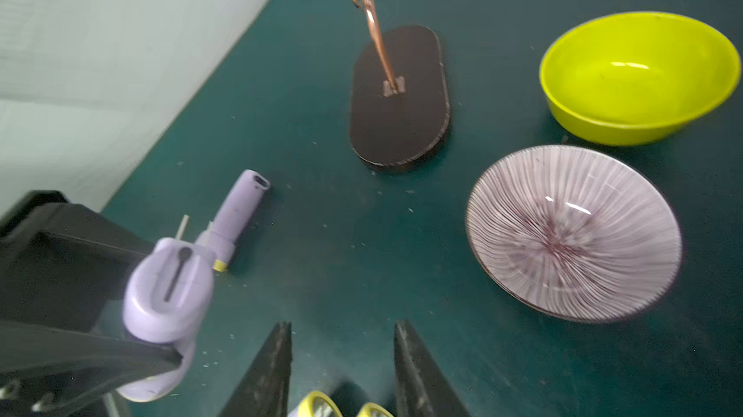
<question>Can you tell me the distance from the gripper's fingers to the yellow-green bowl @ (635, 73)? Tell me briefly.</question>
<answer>About 14.0 inches.</answer>
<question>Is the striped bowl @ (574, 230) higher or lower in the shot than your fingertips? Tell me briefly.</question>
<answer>In the shot, the striped bowl @ (574, 230) appears higher than the fingertips.</answer>
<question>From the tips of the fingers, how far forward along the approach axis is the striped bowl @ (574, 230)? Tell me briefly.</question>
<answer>The striped bowl @ (574, 230): 4.9 inches.</answer>
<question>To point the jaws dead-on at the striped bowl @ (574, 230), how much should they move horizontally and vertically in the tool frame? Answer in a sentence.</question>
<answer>Move 7.3 inches to the right and 2.1 inches down.</answer>
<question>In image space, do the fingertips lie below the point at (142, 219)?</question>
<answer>Yes.</answer>
